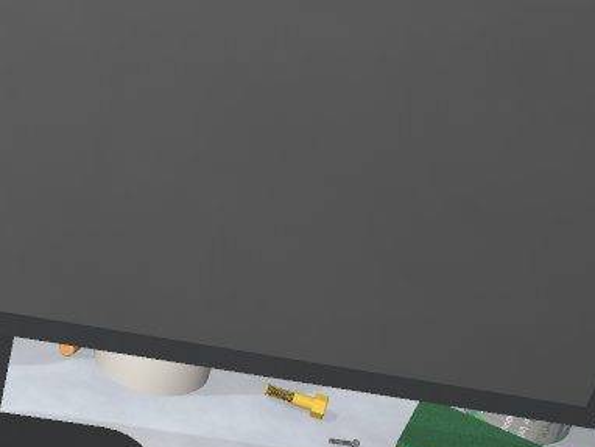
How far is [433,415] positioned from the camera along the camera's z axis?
705mm

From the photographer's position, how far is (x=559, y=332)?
551 mm

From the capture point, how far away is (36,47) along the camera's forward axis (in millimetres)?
462

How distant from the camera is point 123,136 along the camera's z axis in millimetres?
483

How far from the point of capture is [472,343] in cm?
54.8

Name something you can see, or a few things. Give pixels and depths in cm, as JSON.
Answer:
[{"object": "monitor", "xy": [150, 159], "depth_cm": 48.8}, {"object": "bolt", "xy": [301, 401], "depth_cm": 72.6}]
